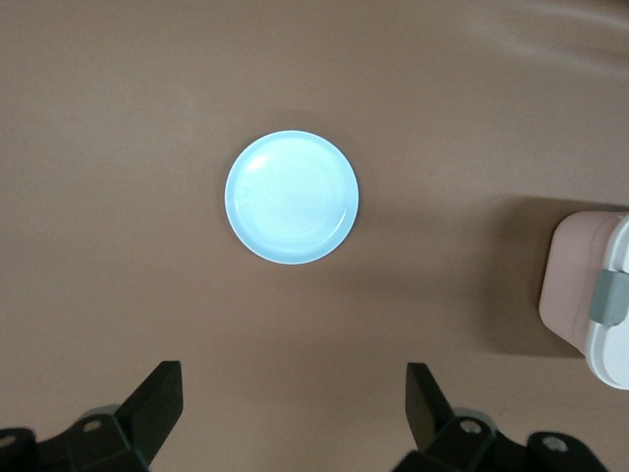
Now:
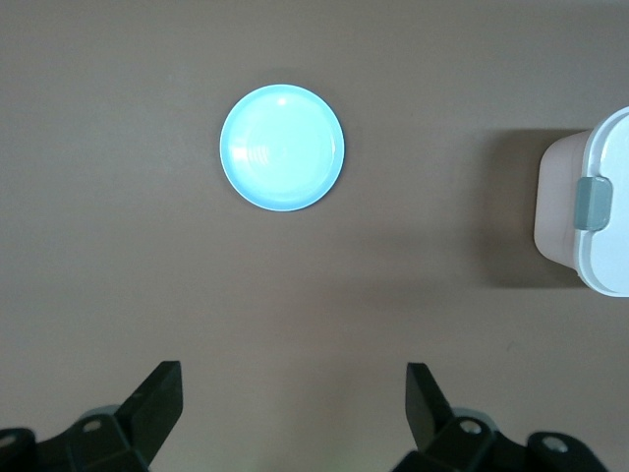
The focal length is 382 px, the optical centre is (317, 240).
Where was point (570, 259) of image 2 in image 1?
[580, 344]
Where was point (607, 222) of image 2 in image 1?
[623, 318]
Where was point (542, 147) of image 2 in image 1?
[556, 216]
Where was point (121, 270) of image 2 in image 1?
[105, 311]
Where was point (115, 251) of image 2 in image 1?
[100, 290]
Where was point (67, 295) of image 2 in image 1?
[43, 333]
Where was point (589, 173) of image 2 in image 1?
[611, 267]
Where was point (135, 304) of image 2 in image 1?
[118, 347]
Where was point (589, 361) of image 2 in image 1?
[578, 429]
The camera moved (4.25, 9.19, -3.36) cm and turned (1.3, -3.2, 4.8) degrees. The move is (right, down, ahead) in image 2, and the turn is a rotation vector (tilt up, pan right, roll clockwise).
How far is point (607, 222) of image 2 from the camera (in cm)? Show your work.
Same point in image 1: (623, 318)
Lens distortion: small
Without the rotation = (623, 318) rotated by (-1.3, 3.2, -4.8) degrees = (667, 303)
Disparity in y = 303 - 222 = 81 px
Pixels from centre = 303 - 240 = 63 px
Depth = (focal length * move down - pixels from centre * move ahead) / disparity = (382 * 9.19 - 63 * (-3.36)) / 81 = (3510.58 - (-211.68)) / 81 = 3722.26 / 81 = 46.0 cm
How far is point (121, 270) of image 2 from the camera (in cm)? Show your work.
Same point in image 1: (105, 311)
Lens distortion: small
Without the rotation = (105, 311) rotated by (-1.3, 3.2, -4.8) degrees = (138, 334)
Disparity in y = 334 - 270 = 64 px
Pixels from centre = 334 - 240 = 94 px
Depth = (focal length * move down - pixels from centre * move ahead) / disparity = (382 * 9.19 - 94 * (-3.36)) / 64 = (3510.58 - (-315.84)) / 64 = 3826.42 / 64 = 59.8 cm
